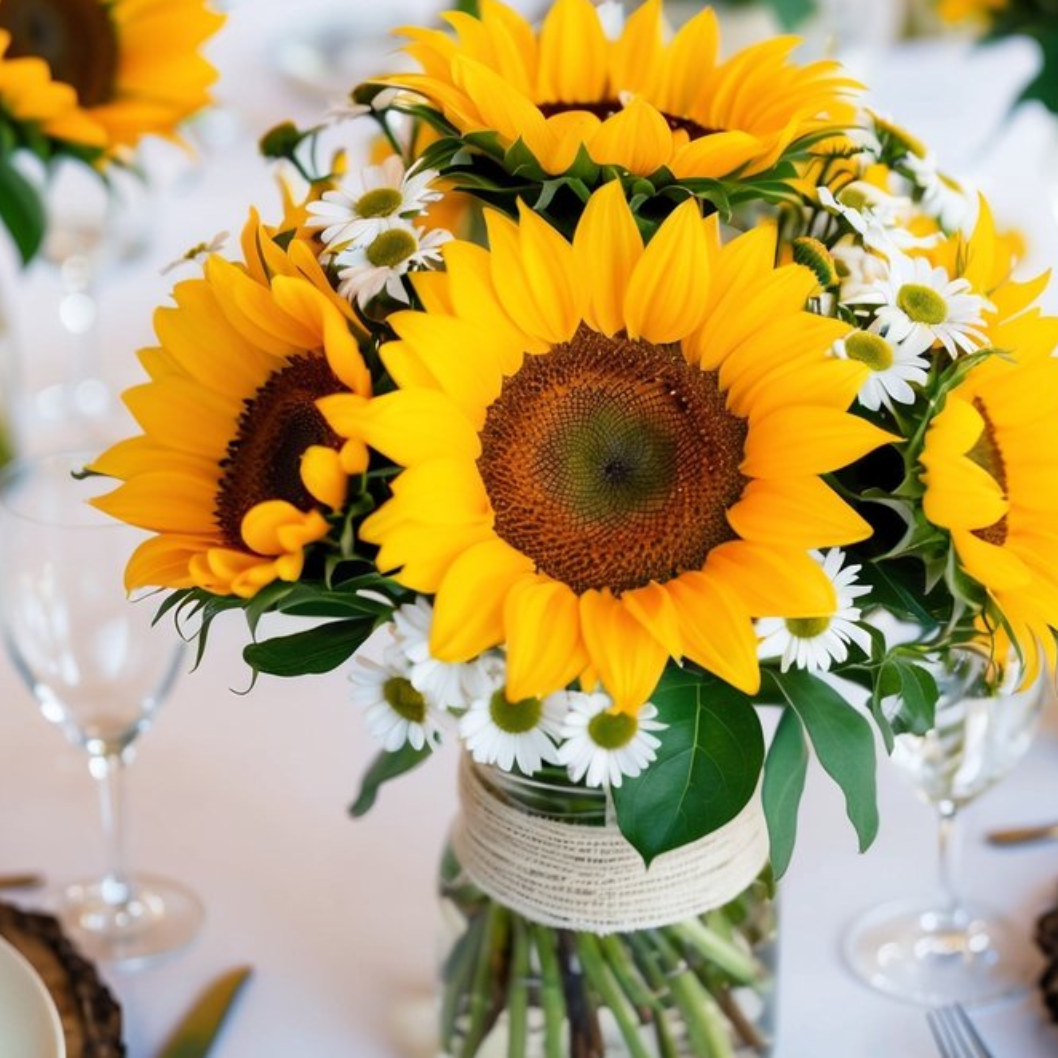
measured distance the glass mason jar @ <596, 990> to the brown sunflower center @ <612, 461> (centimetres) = 16.9
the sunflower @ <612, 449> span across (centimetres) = 14.2
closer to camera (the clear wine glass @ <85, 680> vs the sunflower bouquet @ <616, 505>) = sunflower bouquet
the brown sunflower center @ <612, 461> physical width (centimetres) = 7.0
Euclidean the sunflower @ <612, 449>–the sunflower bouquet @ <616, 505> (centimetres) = 1.6
